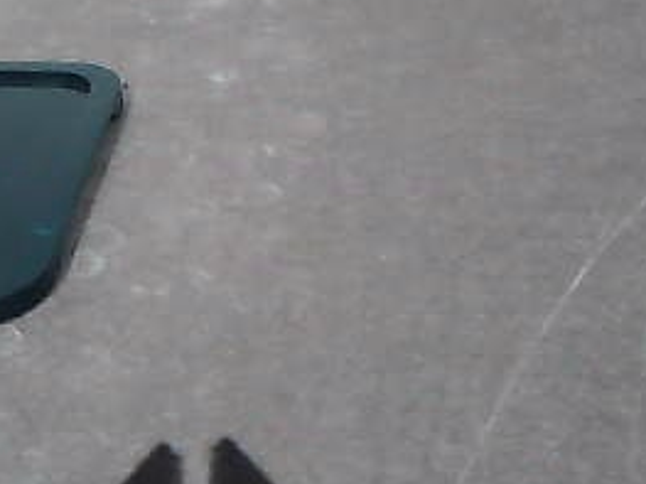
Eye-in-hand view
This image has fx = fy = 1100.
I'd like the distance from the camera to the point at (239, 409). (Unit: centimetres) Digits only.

29.7

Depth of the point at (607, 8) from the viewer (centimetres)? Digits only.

52.2

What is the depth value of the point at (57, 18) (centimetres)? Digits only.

49.9

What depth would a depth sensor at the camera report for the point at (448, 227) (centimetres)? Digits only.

37.1

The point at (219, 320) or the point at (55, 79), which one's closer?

point at (219, 320)

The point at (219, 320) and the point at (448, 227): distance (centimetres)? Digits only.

8.8

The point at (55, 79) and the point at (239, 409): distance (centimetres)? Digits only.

20.1

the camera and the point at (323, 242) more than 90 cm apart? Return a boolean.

false

